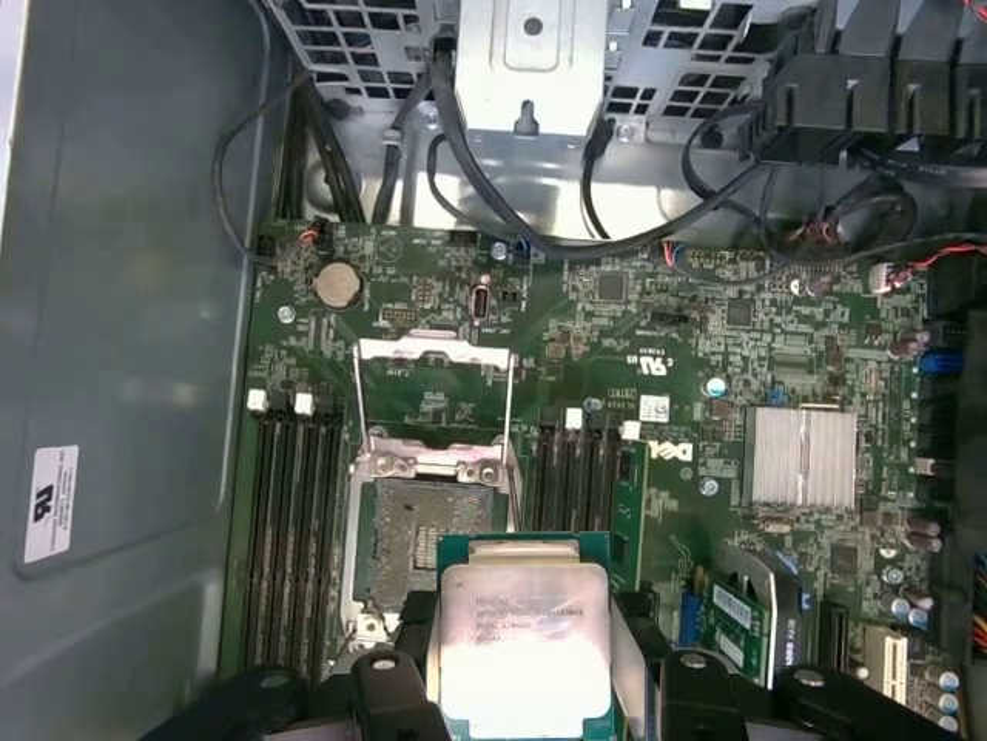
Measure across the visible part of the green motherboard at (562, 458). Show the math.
True size ≈ 30.1 cm
Opposite edges: (239, 446), (914, 472)
Size in the image = √((914 - 239)² + (472 - 446)²) = 676 px
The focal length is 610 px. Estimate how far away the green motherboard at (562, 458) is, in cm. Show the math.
Distance = focal length × true size / size in the image = 610 × 30.1 / 676 = 27.2 cm
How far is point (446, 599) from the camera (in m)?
0.156
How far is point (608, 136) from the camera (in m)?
0.283
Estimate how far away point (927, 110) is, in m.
0.202
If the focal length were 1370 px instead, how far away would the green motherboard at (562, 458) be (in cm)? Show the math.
Distance = focal length × true size / size in the image = 1370 × 30.1 / 676 = 61.0 cm
